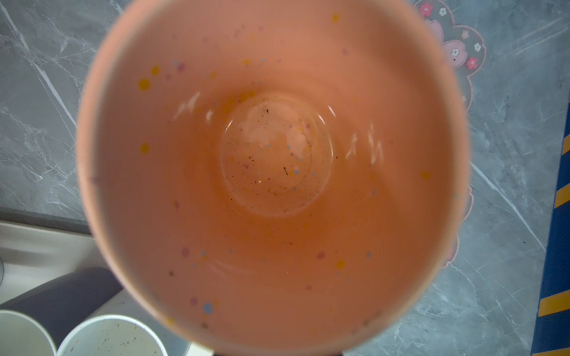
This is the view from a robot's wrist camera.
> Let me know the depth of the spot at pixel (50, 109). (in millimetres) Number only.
246
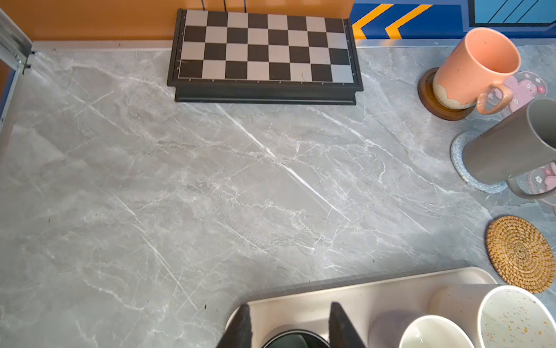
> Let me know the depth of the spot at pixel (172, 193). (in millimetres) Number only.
366
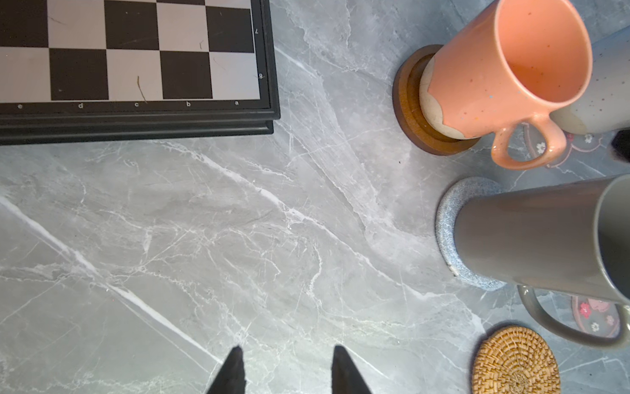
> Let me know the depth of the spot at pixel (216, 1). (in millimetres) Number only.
221
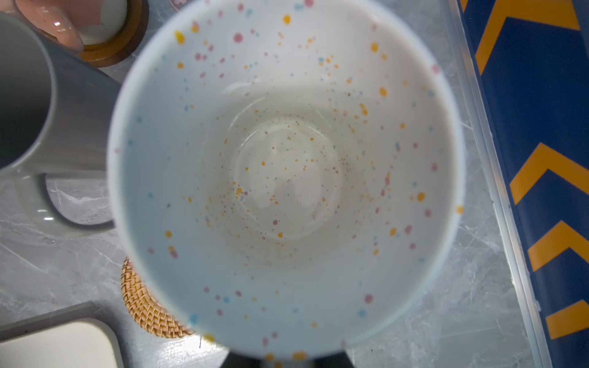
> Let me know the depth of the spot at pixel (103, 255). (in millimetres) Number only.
219
